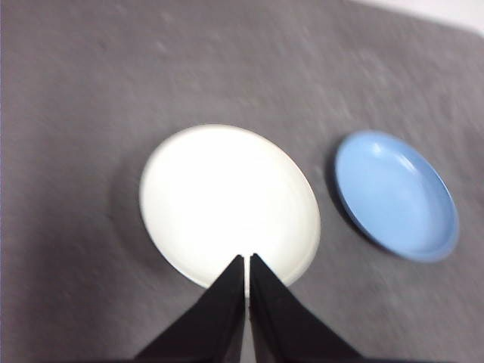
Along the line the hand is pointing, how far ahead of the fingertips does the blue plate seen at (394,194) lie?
The blue plate seen at (394,194) is 36 cm ahead.
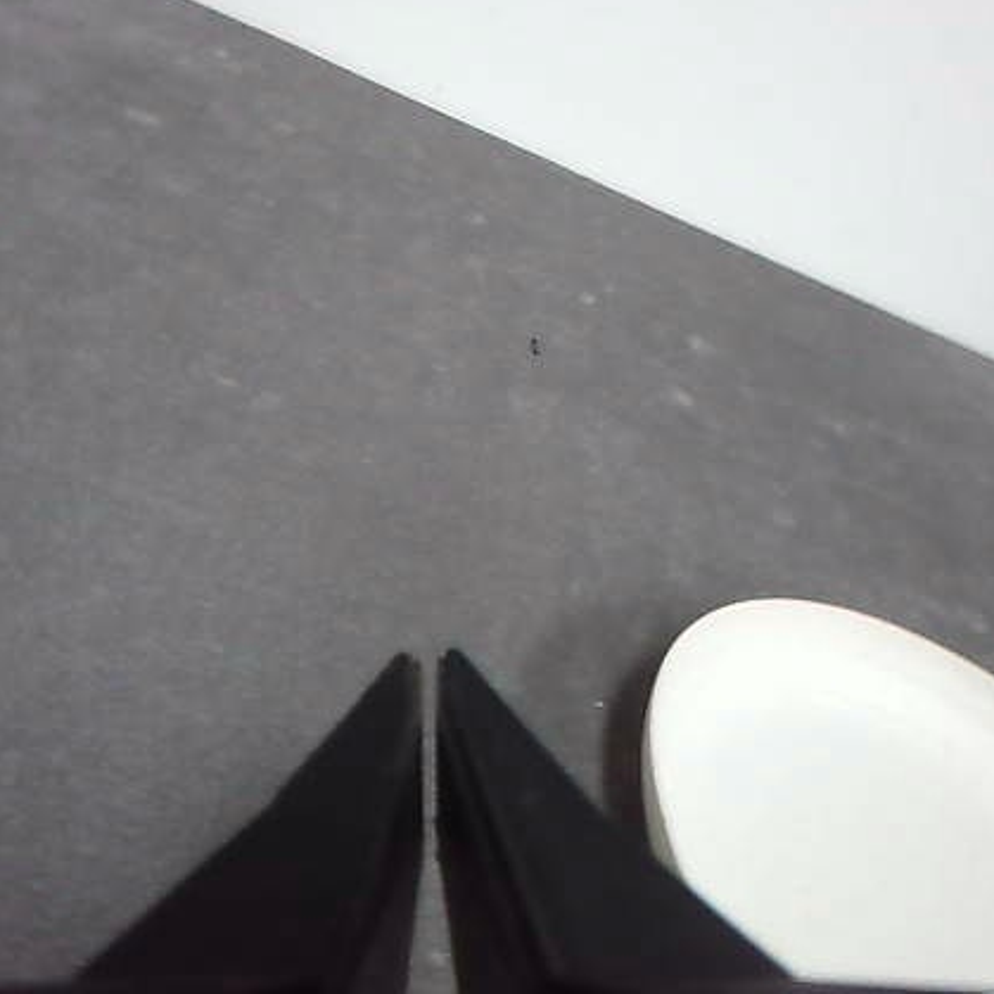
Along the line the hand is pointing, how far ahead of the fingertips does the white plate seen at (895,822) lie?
The white plate seen at (895,822) is 16 cm ahead.
